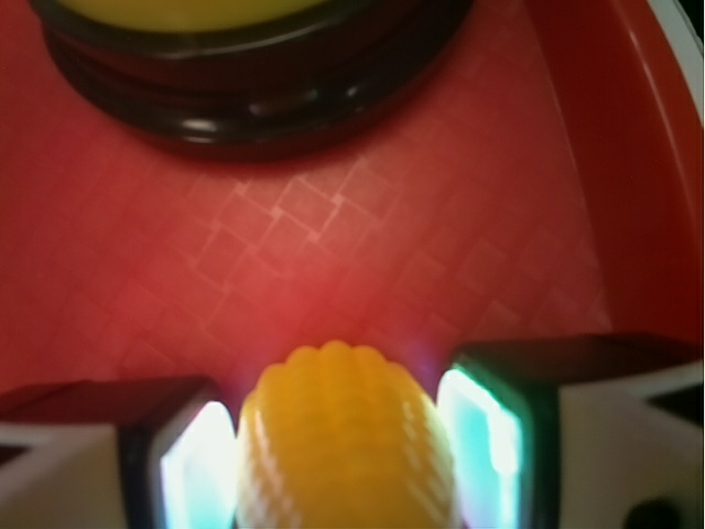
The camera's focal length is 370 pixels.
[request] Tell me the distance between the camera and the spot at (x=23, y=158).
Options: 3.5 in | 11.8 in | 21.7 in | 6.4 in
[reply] 3.5 in
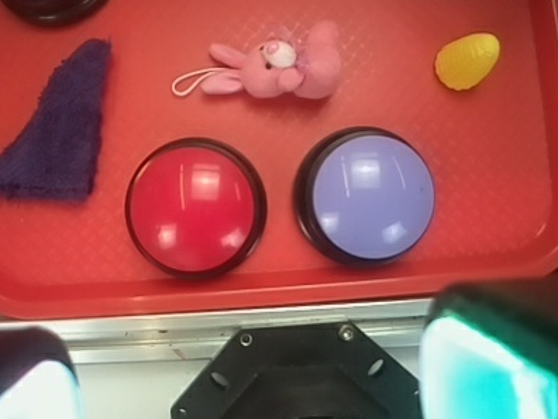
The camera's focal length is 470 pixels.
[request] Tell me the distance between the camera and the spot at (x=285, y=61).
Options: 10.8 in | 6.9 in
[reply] 10.8 in
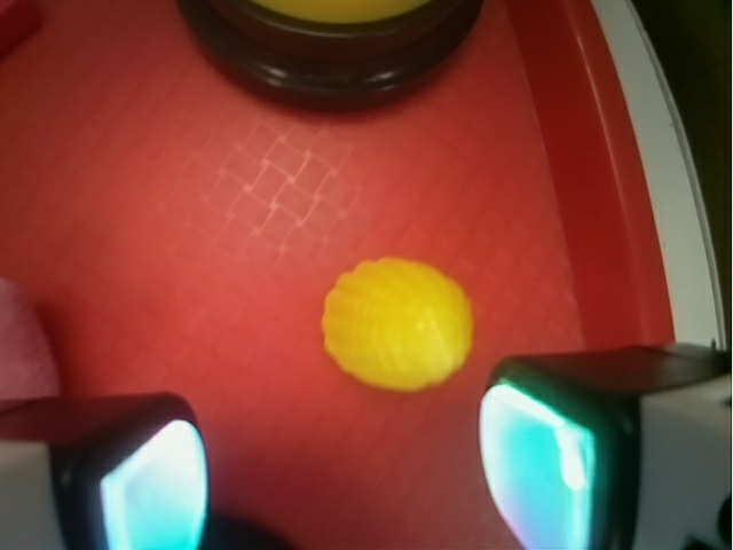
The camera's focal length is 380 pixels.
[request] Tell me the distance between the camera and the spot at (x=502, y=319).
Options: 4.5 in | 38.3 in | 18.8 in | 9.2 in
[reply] 4.5 in
